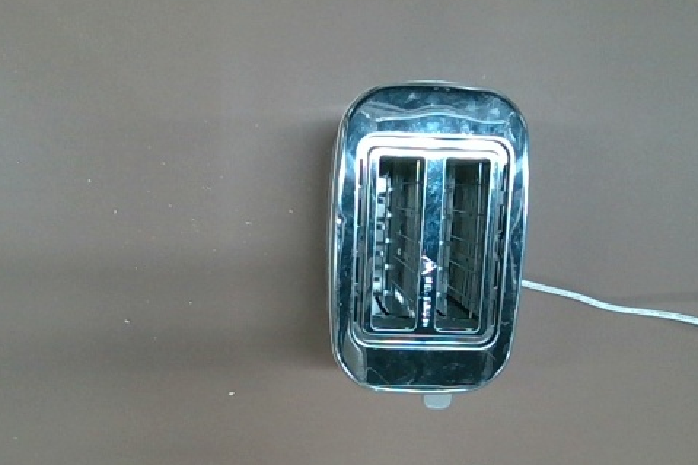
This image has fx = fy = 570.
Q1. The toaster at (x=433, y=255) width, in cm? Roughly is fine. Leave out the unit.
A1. 16

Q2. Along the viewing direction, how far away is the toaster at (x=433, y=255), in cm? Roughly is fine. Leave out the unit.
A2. 45

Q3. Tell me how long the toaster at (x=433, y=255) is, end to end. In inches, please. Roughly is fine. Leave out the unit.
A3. 10

